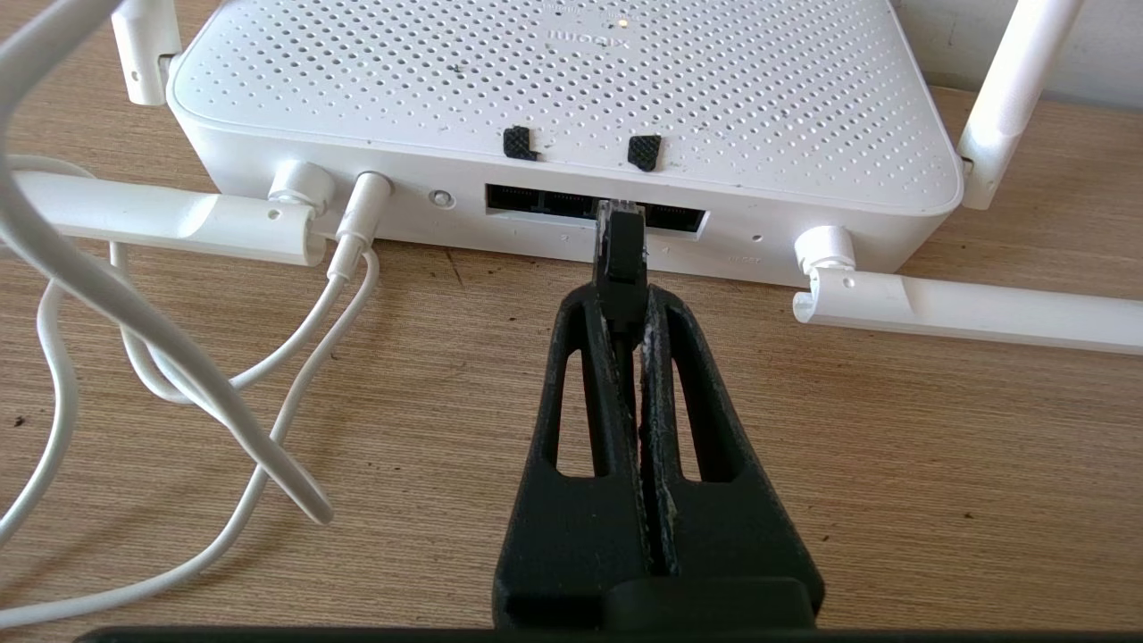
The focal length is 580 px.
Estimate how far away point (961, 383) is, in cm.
15.4
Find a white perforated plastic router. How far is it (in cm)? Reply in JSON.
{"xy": [382, 86], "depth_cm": 14.1}
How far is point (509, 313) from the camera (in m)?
0.153
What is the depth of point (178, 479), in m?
0.123
